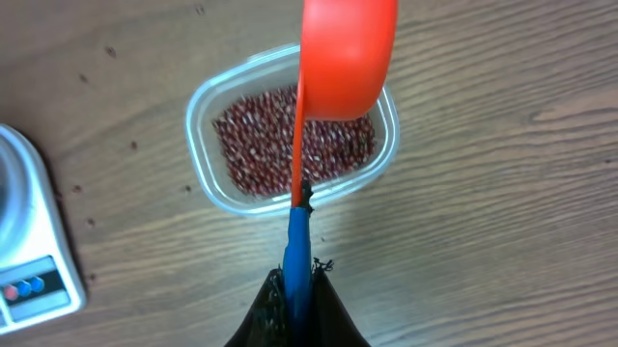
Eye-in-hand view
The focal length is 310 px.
At what distance from the camera does the point at x=42, y=125 appear, in millimetres?
Answer: 334 millimetres
Work out how far the point at x=388, y=196 is from the camera's viewpoint. Measure in millimetres.
Answer: 303 millimetres
How far away from the viewer does the point at x=387, y=233 sit, in millimetres?
Answer: 302 millimetres
What is the true 3D distance from the point at x=134, y=235 to the point at x=115, y=123, in millimetres?
Answer: 119 millimetres
Calculate the distance from the point at x=42, y=125 to the point at x=387, y=233. Measure in millimetres.
Answer: 379 millimetres
Determine the distance from the point at x=23, y=199 to the point at x=388, y=196. Measure in millimetres.
Answer: 353 millimetres
I'd like the distance from the camera to the point at x=115, y=123. Measure in millimetres.
Answer: 327 millimetres
How far away does the point at x=121, y=280 sit from the point where this was shot, in millimetres?
Answer: 323 millimetres
